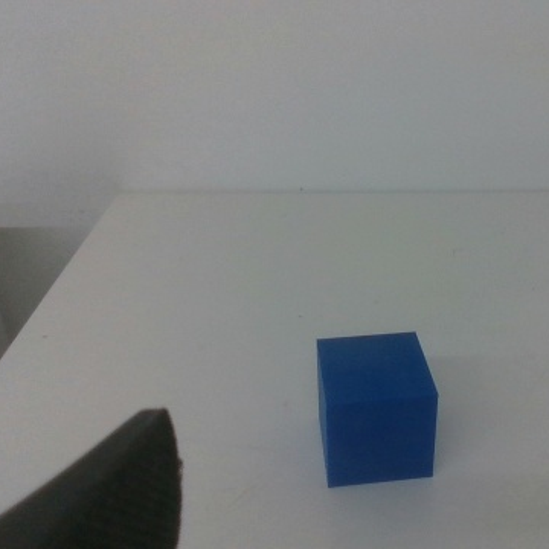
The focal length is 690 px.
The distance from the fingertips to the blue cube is 189 mm.
